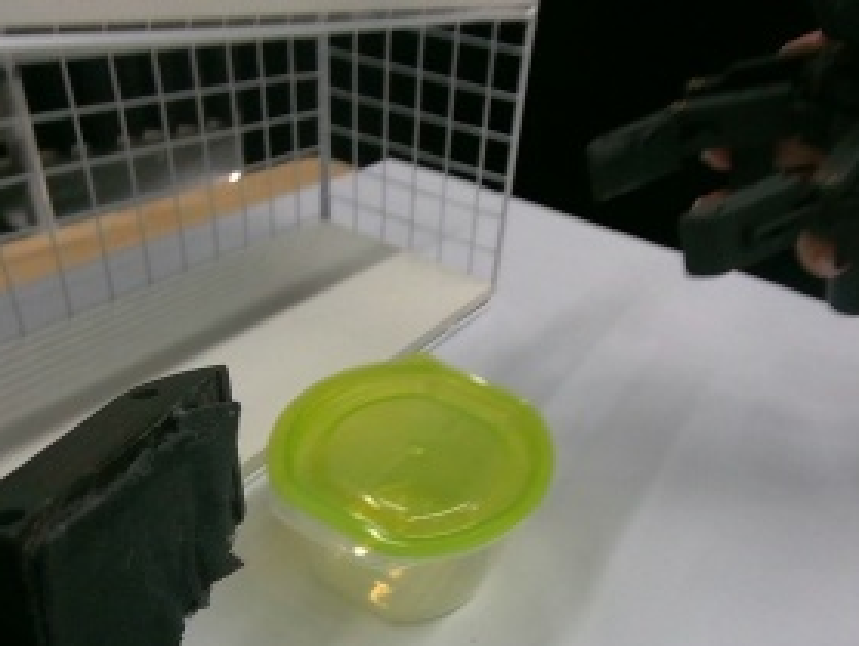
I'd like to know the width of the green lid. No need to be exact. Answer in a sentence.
I'd put it at 102 millimeters.
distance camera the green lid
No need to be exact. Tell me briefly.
Close to 261 millimeters.
